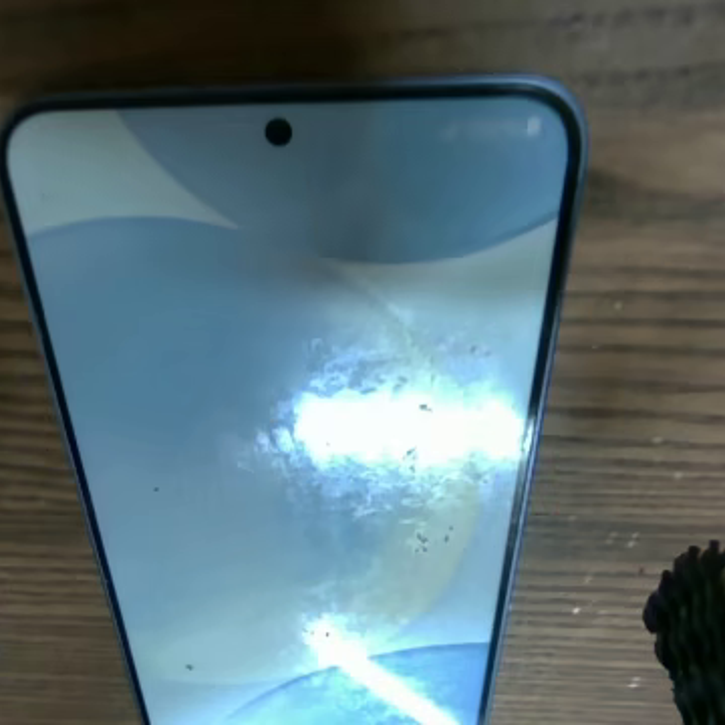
**Question:** In the wrist camera image, what side-to-side and up-down translation aligns the tool tip with the phone seen at x=295, y=242 in mm?
**Answer:** left 0, up 48

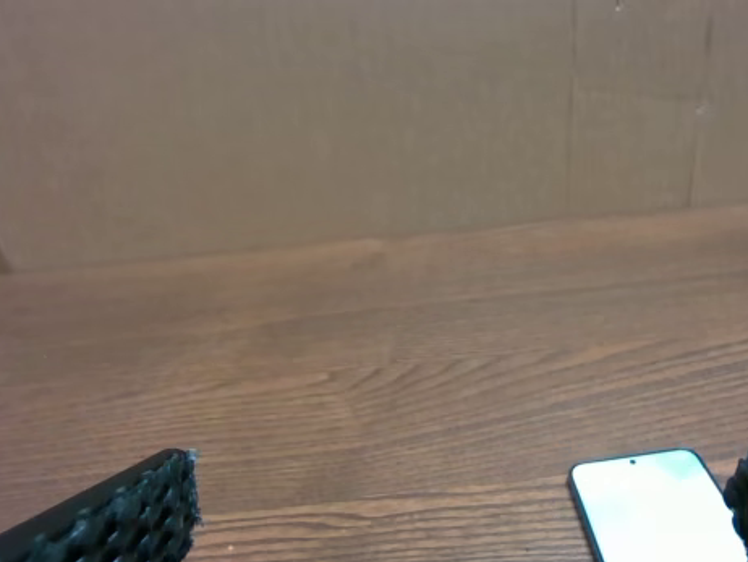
**Question:** In the wrist camera image, what side-to-side and up-down translation aligns the tool tip with the phone seen at x=654, y=512 in mm?
**Answer:** right 106, down 148

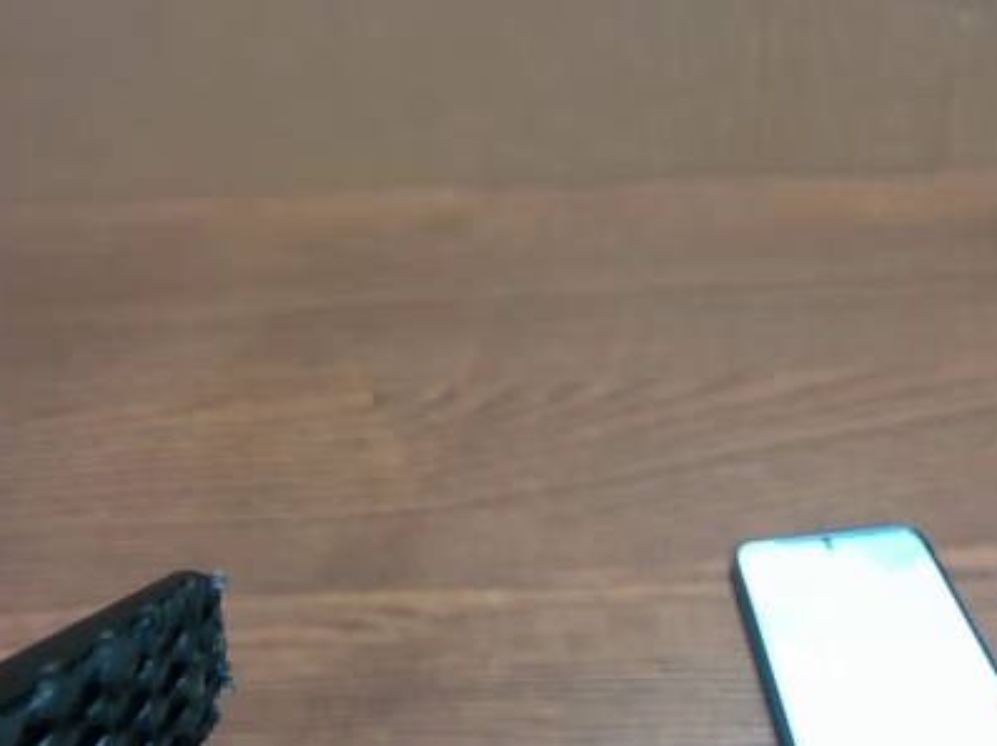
**Question:** In the wrist camera image, what side-to-side and up-down translation aligns the tool tip with the phone seen at x=895, y=704 in mm?
**Answer:** right 89, down 148

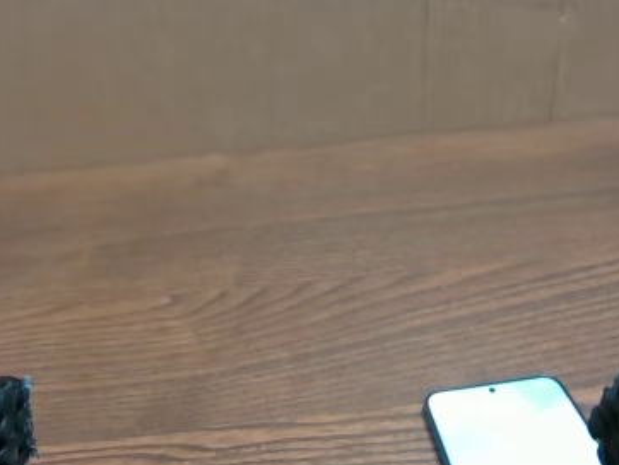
**Question:** In the wrist camera image, what side-to-side and up-down translation aligns the tool tip with the phone seen at x=515, y=443 in mm?
**Answer:** right 106, down 148

